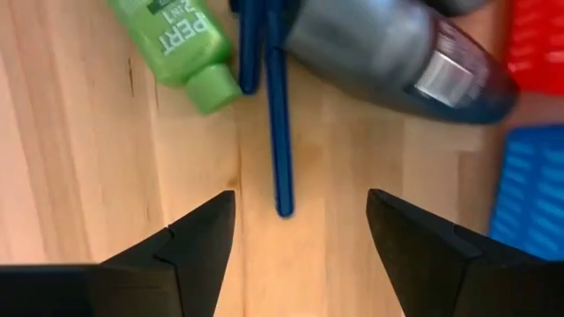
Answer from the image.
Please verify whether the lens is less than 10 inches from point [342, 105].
Yes.
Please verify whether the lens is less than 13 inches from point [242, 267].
Yes.
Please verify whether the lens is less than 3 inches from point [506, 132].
No.
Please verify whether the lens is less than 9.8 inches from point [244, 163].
Yes.
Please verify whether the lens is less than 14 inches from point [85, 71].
Yes.
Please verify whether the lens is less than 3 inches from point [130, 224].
No.
